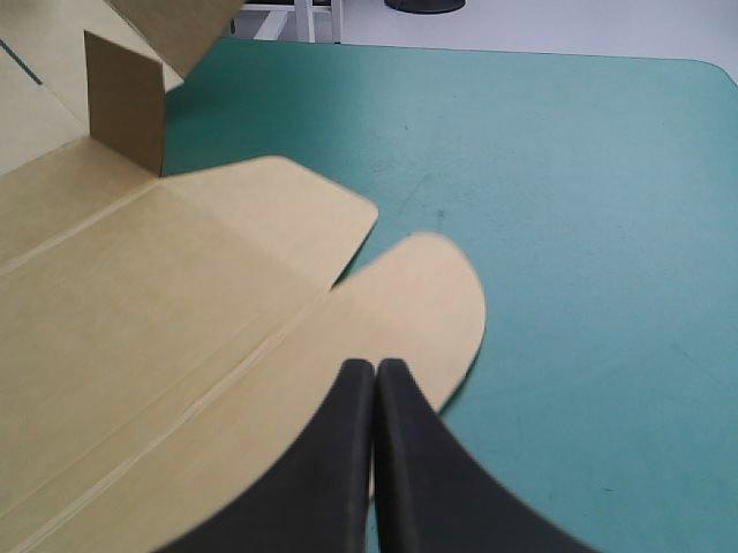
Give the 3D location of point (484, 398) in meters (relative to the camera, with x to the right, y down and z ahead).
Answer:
(0.063, 0.081, 0.310)

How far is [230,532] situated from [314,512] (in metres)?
0.010

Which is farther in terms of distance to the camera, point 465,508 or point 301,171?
point 301,171

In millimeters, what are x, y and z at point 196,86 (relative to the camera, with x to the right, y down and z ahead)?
(-183, -174, 612)

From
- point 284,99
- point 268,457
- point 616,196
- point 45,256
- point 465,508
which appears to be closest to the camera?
point 465,508

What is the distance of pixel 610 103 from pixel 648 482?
0.433 metres

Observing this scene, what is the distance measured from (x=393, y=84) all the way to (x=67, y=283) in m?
0.397

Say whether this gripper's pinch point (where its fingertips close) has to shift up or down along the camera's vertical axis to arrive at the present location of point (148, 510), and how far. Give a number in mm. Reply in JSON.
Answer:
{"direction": "down", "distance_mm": 84}

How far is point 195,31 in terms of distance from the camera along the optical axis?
1.678ft

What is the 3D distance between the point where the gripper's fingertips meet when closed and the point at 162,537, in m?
0.180

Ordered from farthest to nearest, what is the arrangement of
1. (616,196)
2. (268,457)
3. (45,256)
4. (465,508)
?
1. (616,196)
2. (45,256)
3. (268,457)
4. (465,508)

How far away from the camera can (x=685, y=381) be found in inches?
12.63

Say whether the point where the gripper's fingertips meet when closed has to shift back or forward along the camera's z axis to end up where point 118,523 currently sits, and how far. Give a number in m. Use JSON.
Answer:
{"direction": "forward", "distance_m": 0.130}

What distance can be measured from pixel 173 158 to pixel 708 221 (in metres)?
0.437

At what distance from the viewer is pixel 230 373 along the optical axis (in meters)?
0.316

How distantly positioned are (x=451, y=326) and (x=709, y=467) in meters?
0.147

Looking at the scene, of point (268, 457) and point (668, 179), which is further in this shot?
point (668, 179)

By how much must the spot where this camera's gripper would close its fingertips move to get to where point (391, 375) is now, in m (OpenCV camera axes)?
(0.003, -0.008, -0.014)

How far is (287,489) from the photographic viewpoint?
0.072 m

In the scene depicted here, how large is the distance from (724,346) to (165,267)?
35.3 cm

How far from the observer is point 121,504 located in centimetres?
25.8

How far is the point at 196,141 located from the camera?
1.712 feet

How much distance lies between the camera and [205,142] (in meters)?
0.520

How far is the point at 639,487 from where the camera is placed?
27.2 centimetres

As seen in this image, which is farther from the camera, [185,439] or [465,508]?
[185,439]

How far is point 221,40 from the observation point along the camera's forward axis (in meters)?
0.718

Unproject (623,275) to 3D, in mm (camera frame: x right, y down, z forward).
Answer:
(173, 18, 388)
